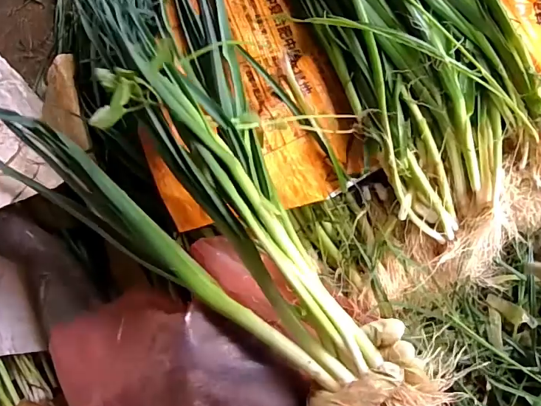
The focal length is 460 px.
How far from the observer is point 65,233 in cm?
74.3

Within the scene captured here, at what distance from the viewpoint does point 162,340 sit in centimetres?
39.0

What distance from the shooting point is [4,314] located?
2.435 feet

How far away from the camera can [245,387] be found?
13.91 inches

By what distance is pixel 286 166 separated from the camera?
1.887 ft

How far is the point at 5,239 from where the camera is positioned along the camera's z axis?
0.671m

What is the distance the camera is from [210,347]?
1.209ft

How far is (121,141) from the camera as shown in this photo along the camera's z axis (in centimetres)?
66.6

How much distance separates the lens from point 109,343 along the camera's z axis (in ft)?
1.537
